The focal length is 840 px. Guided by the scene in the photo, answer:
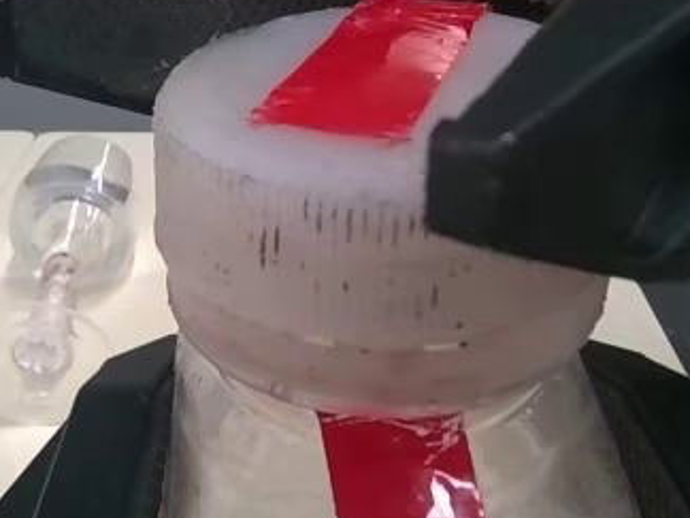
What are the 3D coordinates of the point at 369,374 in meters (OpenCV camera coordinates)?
(0.002, 0.009, 0.062)

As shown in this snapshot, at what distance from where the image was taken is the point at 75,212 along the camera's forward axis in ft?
1.465

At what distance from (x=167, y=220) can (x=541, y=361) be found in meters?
0.032

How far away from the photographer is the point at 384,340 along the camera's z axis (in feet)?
0.198

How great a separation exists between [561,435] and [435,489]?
0.014 meters

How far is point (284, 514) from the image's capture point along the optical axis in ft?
0.213

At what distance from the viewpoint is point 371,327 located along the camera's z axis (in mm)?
60

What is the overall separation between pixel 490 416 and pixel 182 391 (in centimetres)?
2.7

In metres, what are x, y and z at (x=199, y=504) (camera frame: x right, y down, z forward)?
(-0.012, 0.020, 0.068)

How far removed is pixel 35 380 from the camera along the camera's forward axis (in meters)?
0.389

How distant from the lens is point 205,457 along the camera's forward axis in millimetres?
69

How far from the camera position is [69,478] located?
6.7 centimetres

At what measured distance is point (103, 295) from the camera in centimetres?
44.2
